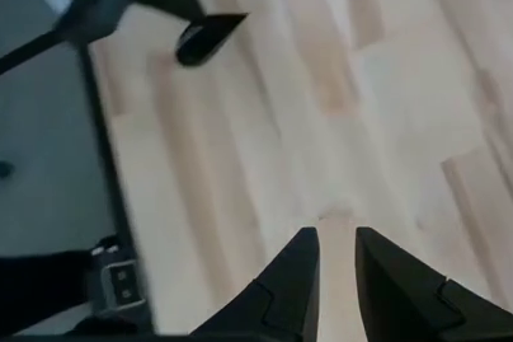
Prompt: What does the held plate measure across? (in centimetres)
Response: ~3.5 centimeters.

Prompt: The held plate length? (in centimetres)
Response: ~6.4 centimeters.

